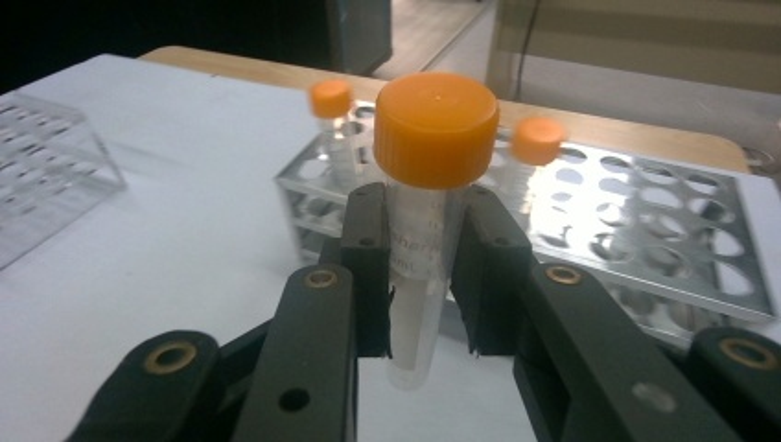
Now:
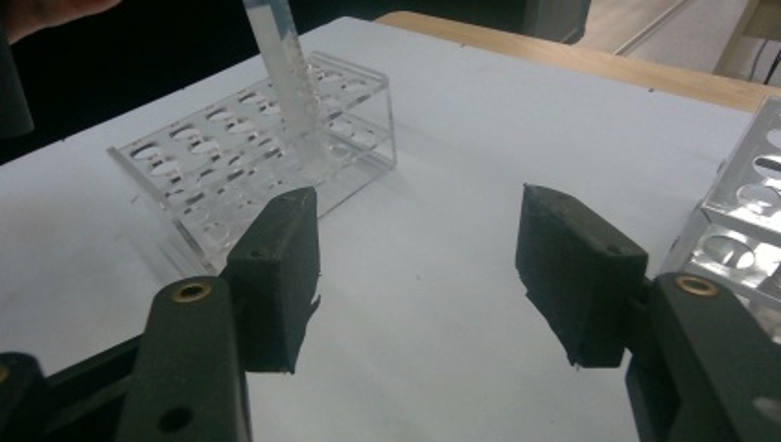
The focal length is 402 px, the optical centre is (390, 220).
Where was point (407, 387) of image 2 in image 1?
[100, 356]
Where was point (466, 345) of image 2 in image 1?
[158, 313]
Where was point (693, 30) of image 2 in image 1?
[478, 46]
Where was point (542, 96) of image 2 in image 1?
[268, 113]
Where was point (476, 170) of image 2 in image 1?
[198, 180]
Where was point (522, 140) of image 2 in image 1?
[243, 151]
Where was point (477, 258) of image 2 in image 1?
[182, 248]
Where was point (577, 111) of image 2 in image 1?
[293, 122]
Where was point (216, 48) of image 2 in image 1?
out of view
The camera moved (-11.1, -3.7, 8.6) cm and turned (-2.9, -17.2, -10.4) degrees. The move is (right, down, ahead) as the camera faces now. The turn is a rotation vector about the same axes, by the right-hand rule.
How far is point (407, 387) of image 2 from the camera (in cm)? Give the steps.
Match in image 1: (100, 356)
Lens distortion: small
Corrected for the turn = (100, 356) rotated by (2.9, 17.2, 10.4) degrees = (242, 280)
Shift in x = 242 − 407 = -165 px
Pixels from centre = 242 − 390 = -148 px
Depth = (focal length × move right − pixels from centre × move ahead) ÷ shift = (402 × (-11.1) − (-148) × 8.6) ÷ (-165) = (-4462.2 − (-1272.8)) ÷ (-165) = -3189.4 ÷ (-165) = 19.3 cm
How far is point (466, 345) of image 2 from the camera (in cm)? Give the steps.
Match in image 1: (158, 313)
Lens distortion: small
Corrected for the turn = (158, 313) rotated by (2.9, 17.2, 10.4) degrees = (290, 255)
Shift in x = 290 − 466 = -176 px
Pixels from centre = 290 − 390 = -100 px
Depth = (focal length × move right − pixels from centre × move ahead) ÷ shift = (402 × (-11.1) − (-100) × 8.6) ÷ (-176) = (-4462.2 − (-860)) ÷ (-176) = -3602.2 ÷ (-176) = 20.5 cm
